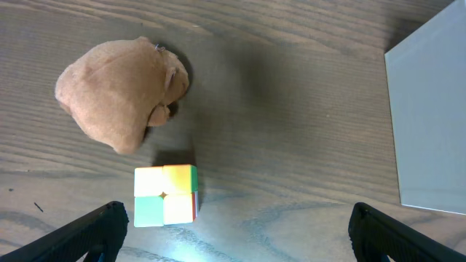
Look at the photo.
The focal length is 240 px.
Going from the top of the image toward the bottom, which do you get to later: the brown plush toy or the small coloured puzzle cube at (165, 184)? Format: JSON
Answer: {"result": "the small coloured puzzle cube"}
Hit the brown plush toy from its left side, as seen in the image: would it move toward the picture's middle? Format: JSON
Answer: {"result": "yes"}
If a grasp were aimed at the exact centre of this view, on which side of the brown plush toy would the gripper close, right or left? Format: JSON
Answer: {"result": "right"}
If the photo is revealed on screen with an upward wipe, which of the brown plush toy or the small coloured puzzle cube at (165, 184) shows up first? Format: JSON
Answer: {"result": "the small coloured puzzle cube"}
